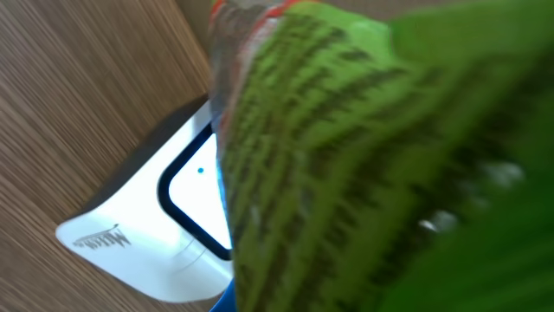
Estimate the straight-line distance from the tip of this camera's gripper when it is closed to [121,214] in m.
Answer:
0.08

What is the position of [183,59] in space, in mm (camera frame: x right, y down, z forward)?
(-76, -80, 233)

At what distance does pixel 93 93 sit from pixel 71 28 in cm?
4.1

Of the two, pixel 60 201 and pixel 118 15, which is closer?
pixel 60 201

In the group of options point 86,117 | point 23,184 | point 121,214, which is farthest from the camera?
point 86,117

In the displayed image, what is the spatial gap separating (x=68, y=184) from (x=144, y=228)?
0.07 metres

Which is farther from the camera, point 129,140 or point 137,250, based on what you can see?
point 129,140

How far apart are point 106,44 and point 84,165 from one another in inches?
3.26

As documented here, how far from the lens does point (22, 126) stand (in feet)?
0.51

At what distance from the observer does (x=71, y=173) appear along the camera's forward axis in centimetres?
17.0

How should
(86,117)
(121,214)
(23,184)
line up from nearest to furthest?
(121,214), (23,184), (86,117)

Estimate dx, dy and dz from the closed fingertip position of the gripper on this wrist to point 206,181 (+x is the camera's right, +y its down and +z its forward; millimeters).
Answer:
(-35, -21, 52)

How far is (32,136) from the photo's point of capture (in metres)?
0.16

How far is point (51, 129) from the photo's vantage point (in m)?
0.16

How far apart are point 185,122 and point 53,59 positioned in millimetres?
101

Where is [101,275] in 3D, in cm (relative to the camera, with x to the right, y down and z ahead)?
(-11.1, 7.7, 17.9)

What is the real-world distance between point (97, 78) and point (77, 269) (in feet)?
0.40

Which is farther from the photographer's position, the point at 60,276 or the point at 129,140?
the point at 129,140

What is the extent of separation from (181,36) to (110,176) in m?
0.13

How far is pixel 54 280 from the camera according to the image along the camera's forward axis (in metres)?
0.16

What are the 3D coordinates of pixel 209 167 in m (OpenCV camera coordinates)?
(-0.034, 0.007, 0.147)

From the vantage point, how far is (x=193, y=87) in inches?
9.41

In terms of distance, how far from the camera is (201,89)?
245 millimetres

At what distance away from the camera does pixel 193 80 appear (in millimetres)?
239

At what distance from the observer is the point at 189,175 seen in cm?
14.2

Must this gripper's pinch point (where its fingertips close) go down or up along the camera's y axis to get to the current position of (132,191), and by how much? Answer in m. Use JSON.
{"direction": "up", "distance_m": 0.018}
